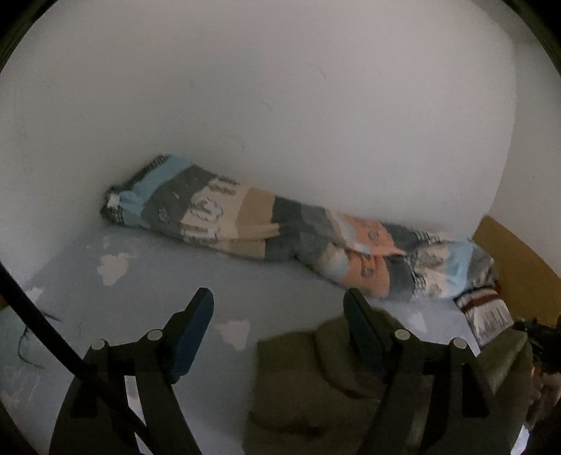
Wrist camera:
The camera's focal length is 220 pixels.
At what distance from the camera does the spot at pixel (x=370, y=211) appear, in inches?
42.9 in.

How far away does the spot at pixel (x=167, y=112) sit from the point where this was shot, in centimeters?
80.3 cm.

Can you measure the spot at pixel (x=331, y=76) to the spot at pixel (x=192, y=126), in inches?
29.8 in.

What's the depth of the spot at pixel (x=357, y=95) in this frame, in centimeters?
83.2 cm.

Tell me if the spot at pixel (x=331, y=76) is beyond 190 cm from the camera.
Nope.

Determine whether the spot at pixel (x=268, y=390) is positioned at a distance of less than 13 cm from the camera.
Nope.

